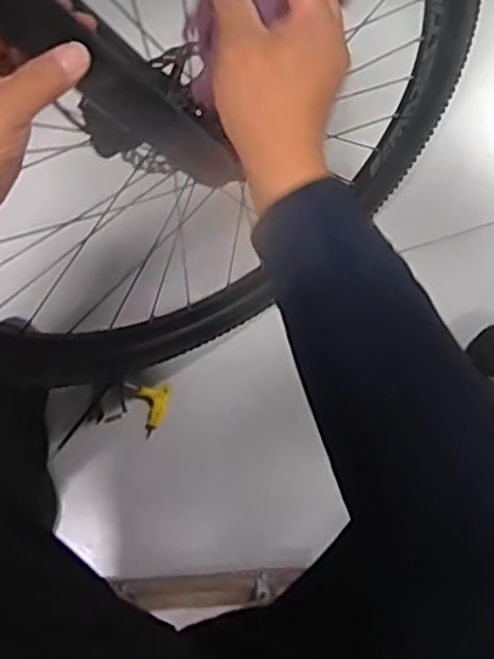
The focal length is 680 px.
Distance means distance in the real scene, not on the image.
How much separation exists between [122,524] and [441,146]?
27.27 inches

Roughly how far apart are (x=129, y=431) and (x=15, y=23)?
0.627 meters

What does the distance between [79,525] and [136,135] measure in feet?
1.752

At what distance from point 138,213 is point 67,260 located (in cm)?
8.2

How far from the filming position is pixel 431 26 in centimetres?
68.6

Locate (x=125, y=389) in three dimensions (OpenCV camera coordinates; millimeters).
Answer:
(-157, 69, 948)

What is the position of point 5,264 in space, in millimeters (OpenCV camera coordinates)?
(-223, -65, 653)

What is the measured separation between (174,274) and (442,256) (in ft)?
1.289

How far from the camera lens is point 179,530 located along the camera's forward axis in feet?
3.160

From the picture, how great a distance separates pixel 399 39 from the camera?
2.245 ft

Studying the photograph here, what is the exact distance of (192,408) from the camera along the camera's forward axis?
948 mm

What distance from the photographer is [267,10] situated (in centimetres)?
39.0

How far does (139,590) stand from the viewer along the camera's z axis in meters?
0.926

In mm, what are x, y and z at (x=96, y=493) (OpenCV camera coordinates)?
(-188, 198, 946)

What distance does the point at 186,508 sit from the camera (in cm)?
96.2

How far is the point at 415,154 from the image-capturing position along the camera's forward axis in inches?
33.12

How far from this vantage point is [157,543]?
3.149 ft
